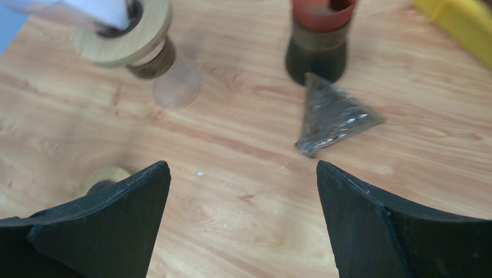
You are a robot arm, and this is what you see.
> What's the remaining forward stroke to the yellow bin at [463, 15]?
Around 23.8 cm
> Must the jaws be moved left so they line up with the yellow bin? Write 1 for yes and 0 for no.
0
